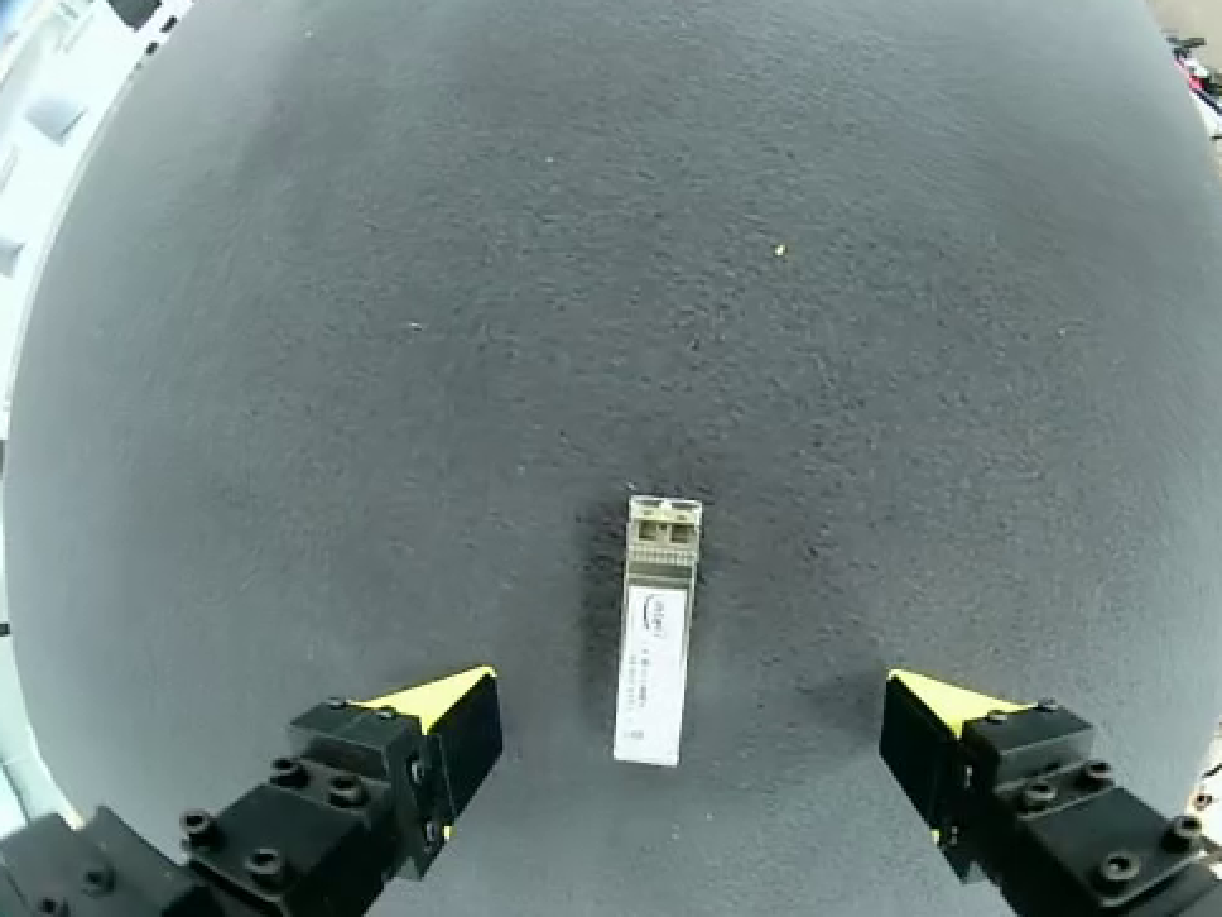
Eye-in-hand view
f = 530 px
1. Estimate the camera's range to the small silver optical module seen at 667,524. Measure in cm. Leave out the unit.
9.9
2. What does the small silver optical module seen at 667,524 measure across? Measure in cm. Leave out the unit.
1.3
